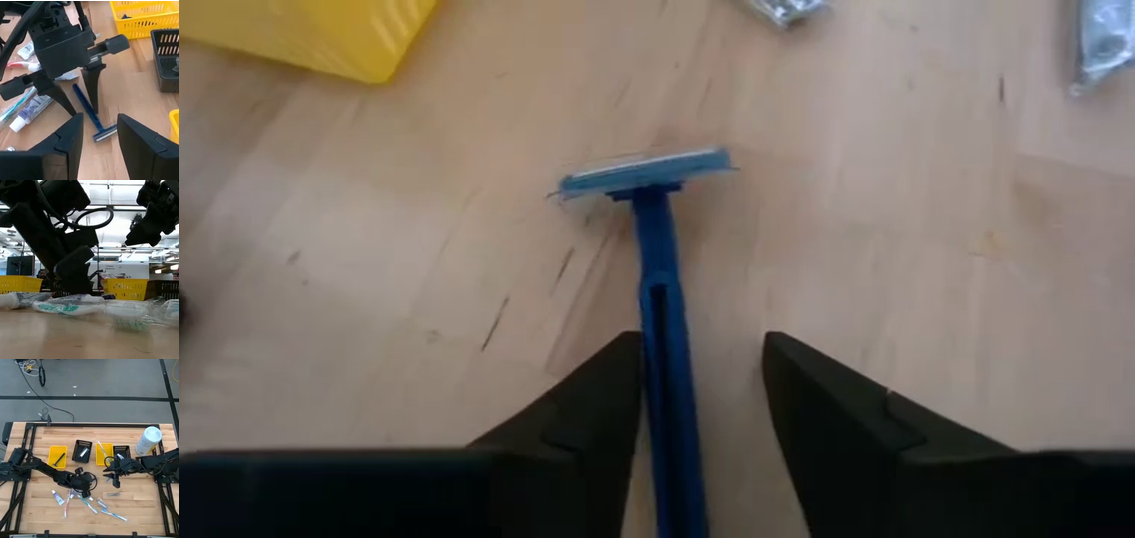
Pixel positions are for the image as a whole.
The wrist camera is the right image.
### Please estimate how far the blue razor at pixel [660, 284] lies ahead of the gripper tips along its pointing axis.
~0.2 inches.

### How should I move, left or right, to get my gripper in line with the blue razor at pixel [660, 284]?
Left.

